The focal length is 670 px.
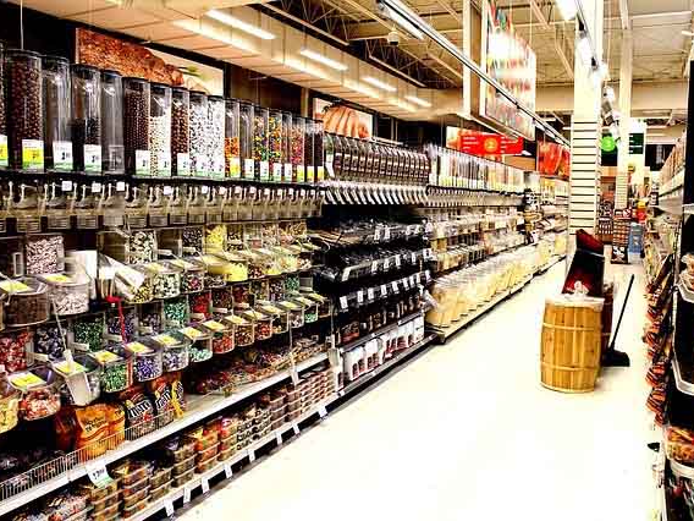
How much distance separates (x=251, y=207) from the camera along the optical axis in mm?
4189

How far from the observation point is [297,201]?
182 inches

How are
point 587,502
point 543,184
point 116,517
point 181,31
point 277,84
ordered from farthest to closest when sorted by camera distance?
point 543,184
point 277,84
point 181,31
point 587,502
point 116,517

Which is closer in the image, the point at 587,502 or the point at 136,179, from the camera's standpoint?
the point at 136,179

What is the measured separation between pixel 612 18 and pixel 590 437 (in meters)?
11.2

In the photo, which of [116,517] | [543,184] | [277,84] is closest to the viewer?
[116,517]

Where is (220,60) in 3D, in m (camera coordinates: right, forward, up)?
(-1.47, 7.73, 2.32)

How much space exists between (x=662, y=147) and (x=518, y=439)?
3022 cm

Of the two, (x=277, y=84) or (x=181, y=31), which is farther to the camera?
(x=277, y=84)

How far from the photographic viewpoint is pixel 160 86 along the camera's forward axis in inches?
132

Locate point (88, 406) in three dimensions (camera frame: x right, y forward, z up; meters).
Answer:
(-1.19, 3.06, -0.67)

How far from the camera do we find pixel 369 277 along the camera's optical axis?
6.06 metres

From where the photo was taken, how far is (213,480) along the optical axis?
3.98 metres

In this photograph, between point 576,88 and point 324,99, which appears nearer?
point 576,88

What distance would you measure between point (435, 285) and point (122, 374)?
5.13 metres

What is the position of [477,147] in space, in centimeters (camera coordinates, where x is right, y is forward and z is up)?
(261, 1341, 227)

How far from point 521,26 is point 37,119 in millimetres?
11107

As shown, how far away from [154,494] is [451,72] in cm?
1368

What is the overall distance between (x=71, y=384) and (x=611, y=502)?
3.04 meters

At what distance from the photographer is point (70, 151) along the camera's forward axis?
2784 mm

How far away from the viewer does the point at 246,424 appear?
415 cm

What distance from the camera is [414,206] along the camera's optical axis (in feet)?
23.8

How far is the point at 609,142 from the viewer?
65.7 feet
